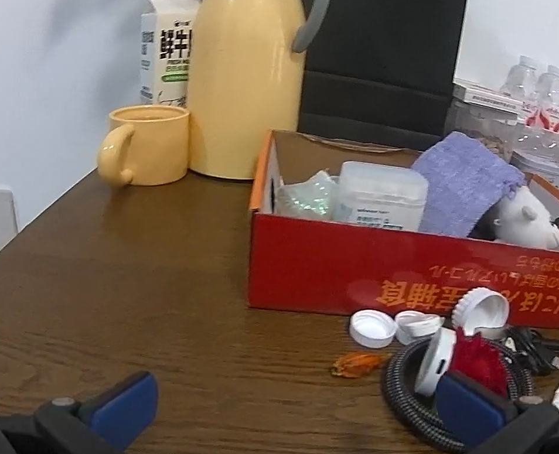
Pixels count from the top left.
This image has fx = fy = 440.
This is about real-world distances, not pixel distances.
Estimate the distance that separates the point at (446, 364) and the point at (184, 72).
~497 millimeters.
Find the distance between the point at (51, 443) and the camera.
~73 millimeters.
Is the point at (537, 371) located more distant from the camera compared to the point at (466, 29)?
No.
